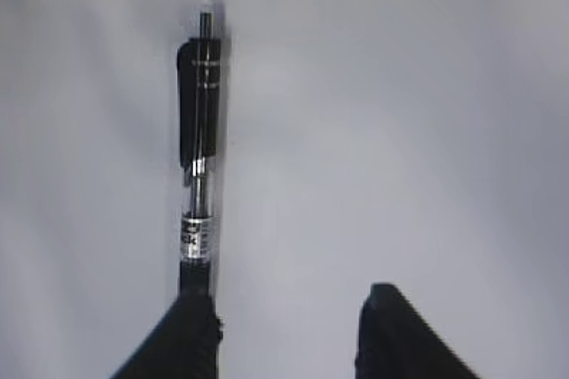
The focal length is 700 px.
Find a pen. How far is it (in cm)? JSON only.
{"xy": [202, 53], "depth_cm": 24.5}
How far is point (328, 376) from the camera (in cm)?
27.0
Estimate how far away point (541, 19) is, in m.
0.22
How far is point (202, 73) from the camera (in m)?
0.25
